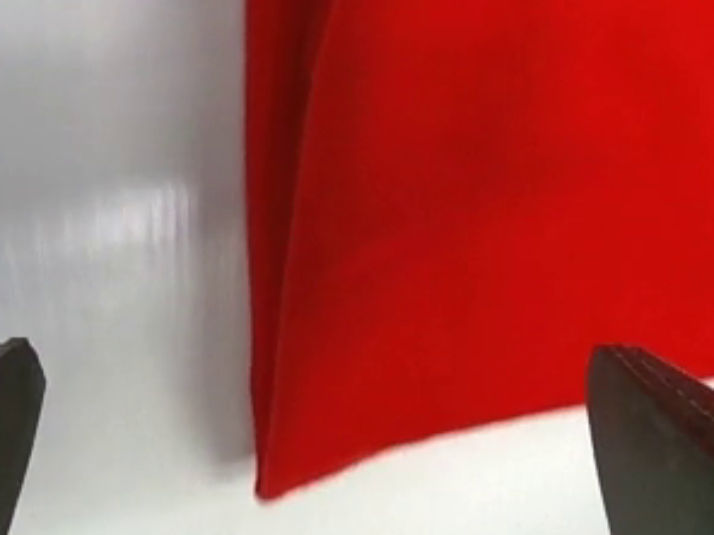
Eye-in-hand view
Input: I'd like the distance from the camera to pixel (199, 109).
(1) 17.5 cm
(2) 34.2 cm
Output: (1)
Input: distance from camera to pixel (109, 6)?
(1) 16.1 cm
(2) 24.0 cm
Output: (1)
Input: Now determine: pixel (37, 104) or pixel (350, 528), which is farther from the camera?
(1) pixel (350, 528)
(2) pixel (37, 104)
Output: (1)
